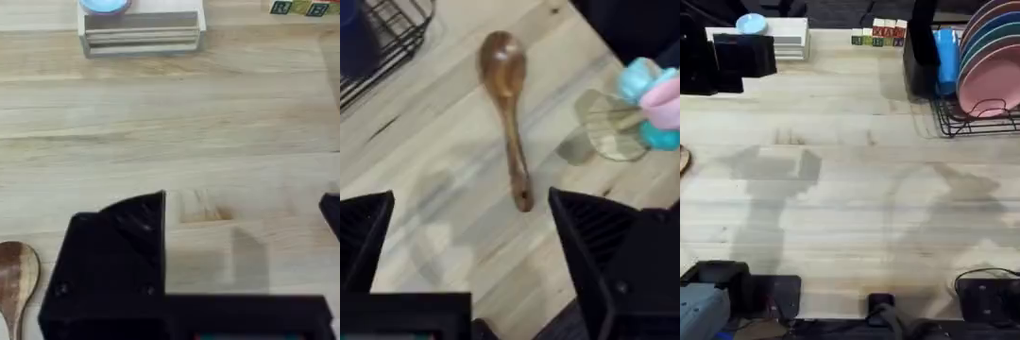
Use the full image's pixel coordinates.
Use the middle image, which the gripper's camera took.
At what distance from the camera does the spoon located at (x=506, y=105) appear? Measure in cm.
47.9 cm
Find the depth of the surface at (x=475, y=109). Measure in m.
0.492 m
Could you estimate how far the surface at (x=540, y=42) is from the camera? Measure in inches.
20.8 in
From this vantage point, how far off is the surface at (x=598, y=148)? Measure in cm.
51.7 cm
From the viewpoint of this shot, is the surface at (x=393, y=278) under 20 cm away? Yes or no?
no
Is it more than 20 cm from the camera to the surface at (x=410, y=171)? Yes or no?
yes
